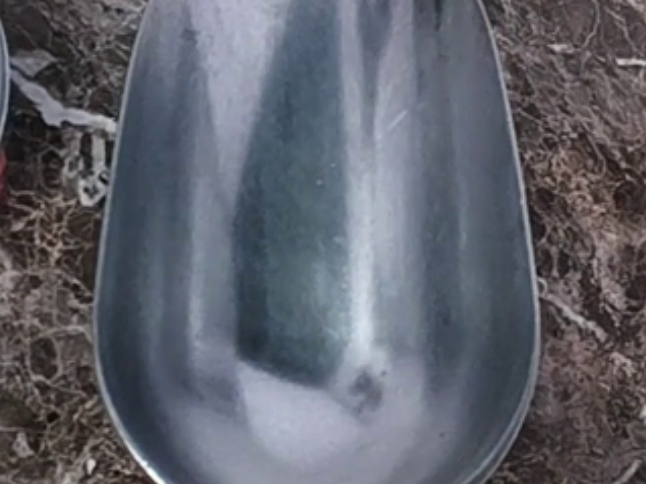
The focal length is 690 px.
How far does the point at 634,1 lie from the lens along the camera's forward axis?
0.959 feet

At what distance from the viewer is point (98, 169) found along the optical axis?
0.616 ft

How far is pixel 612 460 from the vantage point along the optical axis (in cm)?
24.5

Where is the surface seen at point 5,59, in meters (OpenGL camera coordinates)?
(-0.067, 0.039, -0.134)

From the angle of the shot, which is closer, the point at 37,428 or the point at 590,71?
the point at 37,428

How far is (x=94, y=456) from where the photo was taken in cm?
17.5

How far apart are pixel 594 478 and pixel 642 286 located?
0.264 ft

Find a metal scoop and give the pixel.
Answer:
(312,223)

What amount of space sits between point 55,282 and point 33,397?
0.032 m

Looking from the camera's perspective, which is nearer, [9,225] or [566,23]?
[9,225]

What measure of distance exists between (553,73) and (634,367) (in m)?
0.122

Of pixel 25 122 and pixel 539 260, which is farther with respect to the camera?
pixel 539 260

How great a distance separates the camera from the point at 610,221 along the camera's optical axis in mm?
261

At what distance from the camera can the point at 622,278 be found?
0.851 ft

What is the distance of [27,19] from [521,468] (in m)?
0.218

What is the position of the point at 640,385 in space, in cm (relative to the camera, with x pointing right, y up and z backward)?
(12.8, -5.8, -25.6)

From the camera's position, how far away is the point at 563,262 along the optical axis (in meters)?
0.248

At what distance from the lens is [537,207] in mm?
247
